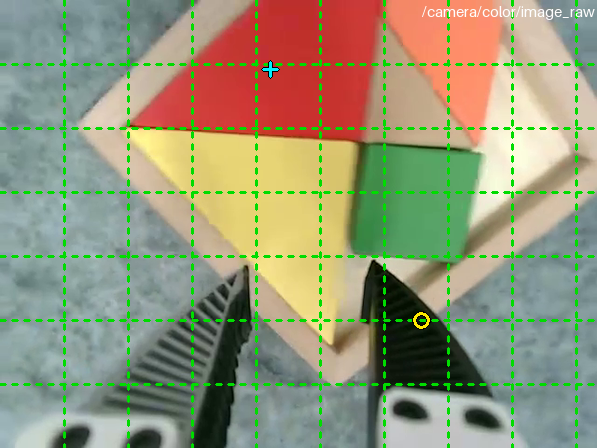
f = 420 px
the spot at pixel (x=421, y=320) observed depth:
103 millimeters.
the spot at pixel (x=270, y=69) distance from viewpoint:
123 millimeters.
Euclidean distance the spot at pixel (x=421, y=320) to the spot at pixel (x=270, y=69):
81 millimeters.
